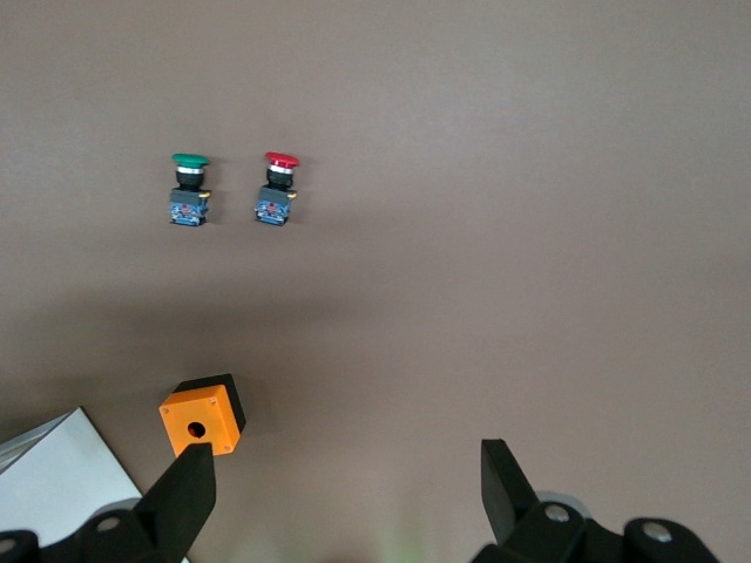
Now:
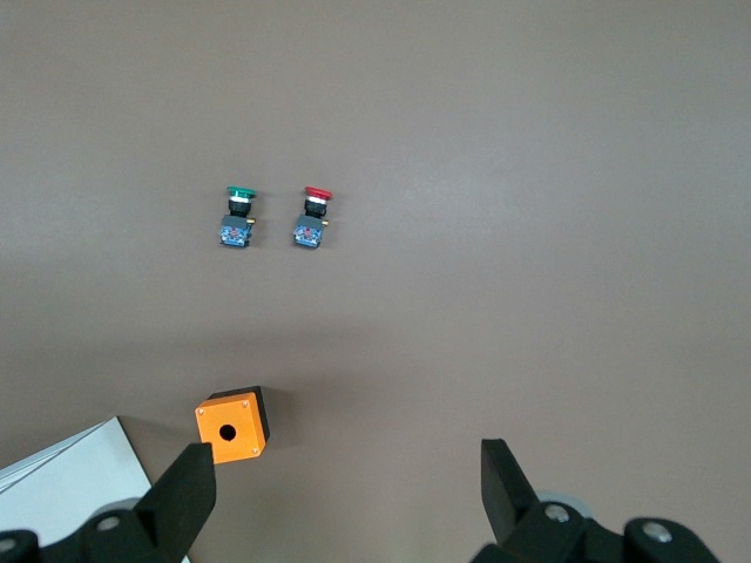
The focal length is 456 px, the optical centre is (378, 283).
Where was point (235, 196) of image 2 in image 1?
[183, 167]
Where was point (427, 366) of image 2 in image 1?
[414, 351]
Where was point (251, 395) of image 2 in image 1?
[220, 389]
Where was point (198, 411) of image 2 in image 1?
[163, 408]
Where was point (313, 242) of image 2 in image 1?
[279, 219]
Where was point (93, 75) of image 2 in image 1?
out of view
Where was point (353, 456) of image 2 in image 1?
[336, 442]
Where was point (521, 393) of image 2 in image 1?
[516, 377]
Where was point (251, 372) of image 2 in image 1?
[220, 358]
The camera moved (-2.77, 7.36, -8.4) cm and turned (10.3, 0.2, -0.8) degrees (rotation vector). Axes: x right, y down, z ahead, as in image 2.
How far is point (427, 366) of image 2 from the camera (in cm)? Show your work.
In image 1: (414, 351)
Lens distortion: small
Without the rotation = (414, 351) rotated by (-10.3, -0.2, 0.8) degrees = (412, 439)
Parallax in y = 439 - 366 = 73 px
Pixels from centre = 439 - 283 = 156 px
Depth = (focal length · move down - pixels from centre · move ahead) / parallax = (456 · 7.36 - 156 · (-8.4)) / 73 = (3356.16 - (-1310.4)) / 73 = 4666.56 / 73 = 63.9 cm
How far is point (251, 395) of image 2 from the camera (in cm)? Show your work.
In image 1: (220, 389)
Lens distortion: small
Without the rotation = (220, 389) rotated by (-10.3, -0.2, 0.8) degrees = (206, 478)
Parallax in y = 478 - 395 = 83 px
Pixels from centre = 478 - 283 = 195 px
Depth = (focal length · move down - pixels from centre · move ahead) / parallax = (456 · 7.36 - 195 · (-8.4)) / 83 = (3356.16 - (-1638)) / 83 = 4994.16 / 83 = 60.2 cm
